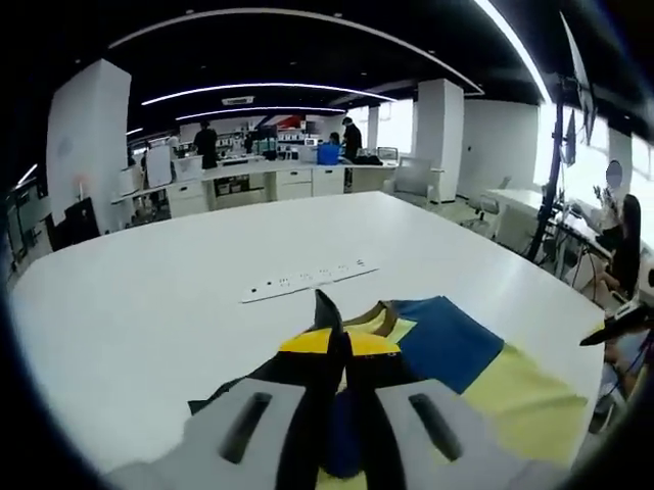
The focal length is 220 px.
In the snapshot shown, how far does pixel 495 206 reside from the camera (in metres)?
2.300

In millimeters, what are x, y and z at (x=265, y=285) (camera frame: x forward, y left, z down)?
(387, 135, 83)

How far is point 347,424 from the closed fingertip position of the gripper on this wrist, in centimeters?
14.1

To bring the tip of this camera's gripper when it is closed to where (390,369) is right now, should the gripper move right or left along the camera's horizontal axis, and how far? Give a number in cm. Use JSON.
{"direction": "right", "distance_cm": 2.4}

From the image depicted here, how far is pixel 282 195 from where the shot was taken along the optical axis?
7.208 ft

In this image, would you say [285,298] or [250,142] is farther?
[250,142]

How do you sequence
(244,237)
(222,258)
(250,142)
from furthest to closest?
(250,142) → (244,237) → (222,258)

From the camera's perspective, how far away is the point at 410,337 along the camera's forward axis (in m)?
0.277

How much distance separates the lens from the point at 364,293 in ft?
1.241

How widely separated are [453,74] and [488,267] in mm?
4358

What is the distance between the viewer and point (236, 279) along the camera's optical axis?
0.397 m

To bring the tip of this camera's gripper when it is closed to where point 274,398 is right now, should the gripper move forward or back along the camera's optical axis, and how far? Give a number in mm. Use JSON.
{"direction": "back", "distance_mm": 72}

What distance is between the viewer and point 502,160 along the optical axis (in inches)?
125.47

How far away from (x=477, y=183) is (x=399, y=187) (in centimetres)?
256.7

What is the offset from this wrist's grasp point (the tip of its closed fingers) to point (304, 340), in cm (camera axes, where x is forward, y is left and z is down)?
(-2.7, 1.4, -0.2)

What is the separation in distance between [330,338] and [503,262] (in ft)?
1.935

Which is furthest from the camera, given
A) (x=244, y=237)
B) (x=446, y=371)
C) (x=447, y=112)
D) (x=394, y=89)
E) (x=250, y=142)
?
(x=250, y=142)

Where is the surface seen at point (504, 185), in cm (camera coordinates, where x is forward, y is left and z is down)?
(224.7, -231.3, -77.4)

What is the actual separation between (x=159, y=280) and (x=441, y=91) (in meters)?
4.606

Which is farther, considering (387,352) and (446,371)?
(446,371)

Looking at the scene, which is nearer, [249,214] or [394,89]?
[249,214]

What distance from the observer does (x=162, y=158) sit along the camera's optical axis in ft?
4.705

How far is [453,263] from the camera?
0.469m

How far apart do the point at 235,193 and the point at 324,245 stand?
4370 mm

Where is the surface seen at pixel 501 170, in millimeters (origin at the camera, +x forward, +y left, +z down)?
(3269, -3334, -1426)

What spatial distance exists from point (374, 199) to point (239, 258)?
26.38 inches

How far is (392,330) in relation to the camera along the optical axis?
292 millimetres
